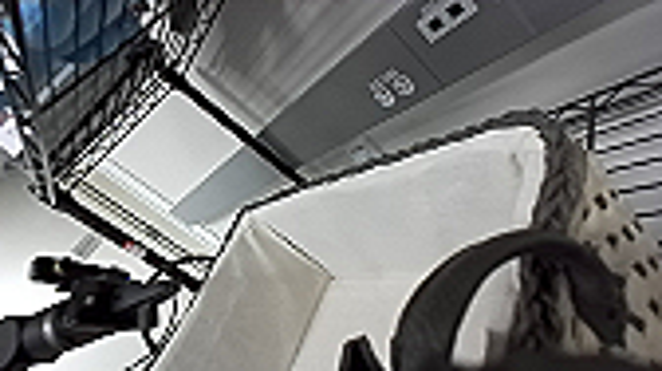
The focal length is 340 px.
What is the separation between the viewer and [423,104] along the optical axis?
571 millimetres

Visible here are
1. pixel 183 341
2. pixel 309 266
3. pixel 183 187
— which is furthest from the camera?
pixel 183 187

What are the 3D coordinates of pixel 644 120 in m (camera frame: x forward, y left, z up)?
(0.449, -0.425, 0.090)

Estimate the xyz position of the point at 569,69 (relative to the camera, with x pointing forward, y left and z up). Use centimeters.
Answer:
(43.5, -31.6, 15.2)

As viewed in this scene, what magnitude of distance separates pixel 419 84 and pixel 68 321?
51.6cm

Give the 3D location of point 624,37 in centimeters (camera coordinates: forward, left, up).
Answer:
(38.9, -34.6, 17.3)

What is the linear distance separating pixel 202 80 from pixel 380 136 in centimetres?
42.2

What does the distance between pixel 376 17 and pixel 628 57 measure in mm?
311

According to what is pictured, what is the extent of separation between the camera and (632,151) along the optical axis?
0.482 meters

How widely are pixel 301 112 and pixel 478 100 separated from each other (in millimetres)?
314

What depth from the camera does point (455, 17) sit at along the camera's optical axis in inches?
15.75

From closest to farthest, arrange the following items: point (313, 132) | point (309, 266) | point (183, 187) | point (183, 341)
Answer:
point (183, 341) < point (309, 266) < point (313, 132) < point (183, 187)

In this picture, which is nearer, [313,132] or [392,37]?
[392,37]

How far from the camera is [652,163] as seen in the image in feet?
1.583

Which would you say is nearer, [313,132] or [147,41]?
[147,41]

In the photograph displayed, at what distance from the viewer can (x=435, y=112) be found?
57.3 centimetres

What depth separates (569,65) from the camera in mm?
430

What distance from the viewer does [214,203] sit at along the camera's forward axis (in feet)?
3.971

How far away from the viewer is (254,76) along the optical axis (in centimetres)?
69.6

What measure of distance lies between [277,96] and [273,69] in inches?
2.56

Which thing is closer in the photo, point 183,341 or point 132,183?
point 183,341

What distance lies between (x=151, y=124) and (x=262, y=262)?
776 millimetres

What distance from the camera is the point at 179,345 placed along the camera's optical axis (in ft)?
1.171
